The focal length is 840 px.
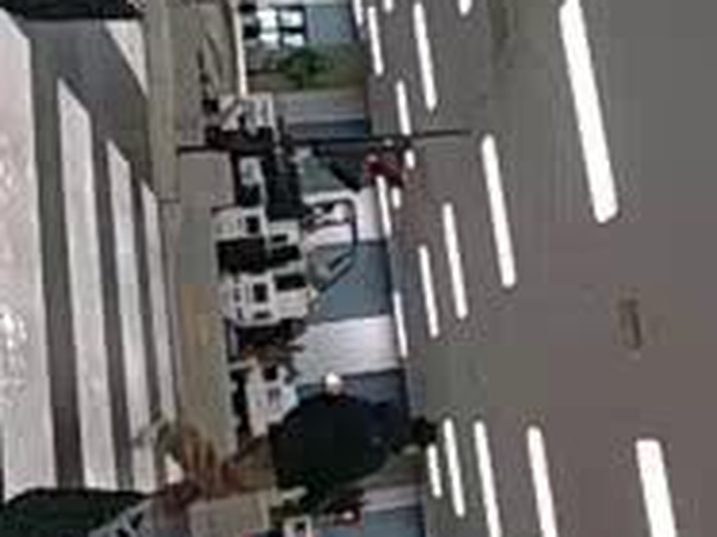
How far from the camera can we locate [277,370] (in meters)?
9.48

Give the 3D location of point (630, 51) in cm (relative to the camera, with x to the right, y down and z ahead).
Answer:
(129.8, -103.3, 382.1)

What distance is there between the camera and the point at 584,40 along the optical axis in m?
4.38

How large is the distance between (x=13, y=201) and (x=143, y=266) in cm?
243.5

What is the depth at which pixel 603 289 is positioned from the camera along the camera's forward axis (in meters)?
4.57

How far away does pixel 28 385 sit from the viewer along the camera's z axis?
3.31 metres

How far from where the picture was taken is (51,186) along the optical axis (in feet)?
12.78

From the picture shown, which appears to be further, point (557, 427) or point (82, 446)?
point (557, 427)

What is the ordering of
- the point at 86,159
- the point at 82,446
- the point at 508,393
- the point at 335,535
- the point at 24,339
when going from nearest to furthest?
1. the point at 24,339
2. the point at 82,446
3. the point at 86,159
4. the point at 508,393
5. the point at 335,535

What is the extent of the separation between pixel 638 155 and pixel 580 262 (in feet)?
3.89

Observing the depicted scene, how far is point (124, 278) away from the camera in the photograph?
202.64 inches

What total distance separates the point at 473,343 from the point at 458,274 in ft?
2.58

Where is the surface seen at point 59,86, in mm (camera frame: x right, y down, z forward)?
(-1441, -892, 4226)

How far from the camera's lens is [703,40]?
3.10 m

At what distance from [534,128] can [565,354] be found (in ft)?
5.06

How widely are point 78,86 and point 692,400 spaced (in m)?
3.47

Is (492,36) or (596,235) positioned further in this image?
(492,36)

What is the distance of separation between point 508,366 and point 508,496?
1.35 metres

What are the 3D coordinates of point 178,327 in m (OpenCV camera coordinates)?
(-1.392, 0.466, 6.787)

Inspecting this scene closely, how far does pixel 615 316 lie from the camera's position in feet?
14.53

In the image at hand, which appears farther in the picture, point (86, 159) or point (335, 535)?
point (335, 535)

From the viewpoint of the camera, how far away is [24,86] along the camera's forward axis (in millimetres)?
3685

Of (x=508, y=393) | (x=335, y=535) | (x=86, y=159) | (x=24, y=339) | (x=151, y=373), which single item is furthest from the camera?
(x=335, y=535)
